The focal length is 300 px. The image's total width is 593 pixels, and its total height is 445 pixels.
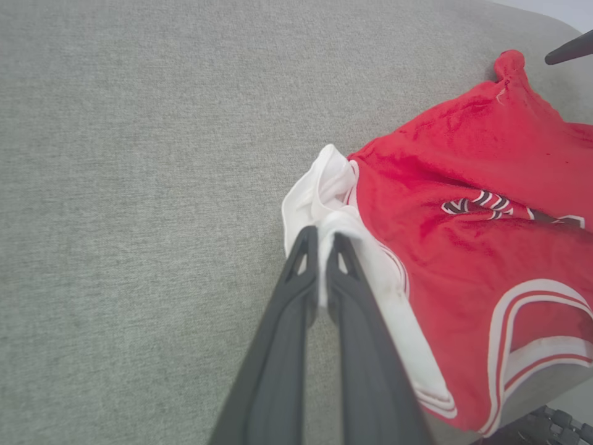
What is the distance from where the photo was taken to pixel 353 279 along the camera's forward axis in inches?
3.01

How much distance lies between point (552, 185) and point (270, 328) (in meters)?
0.291

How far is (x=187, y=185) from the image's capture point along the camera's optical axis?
19.8 cm

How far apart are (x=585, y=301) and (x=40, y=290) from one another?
37.4 cm

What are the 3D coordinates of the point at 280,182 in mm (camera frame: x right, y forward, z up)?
(-11, 209, 27)

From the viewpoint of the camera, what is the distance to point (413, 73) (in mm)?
277

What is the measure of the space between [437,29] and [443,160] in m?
0.213

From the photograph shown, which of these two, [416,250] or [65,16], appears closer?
[416,250]

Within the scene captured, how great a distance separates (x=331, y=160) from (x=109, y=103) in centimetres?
16.2

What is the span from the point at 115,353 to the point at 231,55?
0.725 feet

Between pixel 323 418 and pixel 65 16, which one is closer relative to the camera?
pixel 323 418

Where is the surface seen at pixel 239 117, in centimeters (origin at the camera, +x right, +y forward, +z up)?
(-4.1, 22.3, 7.6)

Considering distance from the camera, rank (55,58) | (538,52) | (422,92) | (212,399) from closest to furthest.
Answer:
1. (212,399)
2. (55,58)
3. (422,92)
4. (538,52)

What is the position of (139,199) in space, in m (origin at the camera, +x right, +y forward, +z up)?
(-0.092, 0.190, 0.014)

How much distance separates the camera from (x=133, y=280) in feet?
0.572

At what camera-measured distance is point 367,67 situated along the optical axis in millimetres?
269

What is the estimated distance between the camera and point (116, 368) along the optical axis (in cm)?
16.1

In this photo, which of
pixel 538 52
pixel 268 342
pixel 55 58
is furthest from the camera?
pixel 538 52

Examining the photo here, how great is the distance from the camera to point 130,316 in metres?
0.169

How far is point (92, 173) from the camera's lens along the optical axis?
0.626 ft

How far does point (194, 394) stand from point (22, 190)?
0.148m

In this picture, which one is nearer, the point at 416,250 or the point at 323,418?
the point at 323,418

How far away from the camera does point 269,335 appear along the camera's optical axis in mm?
64
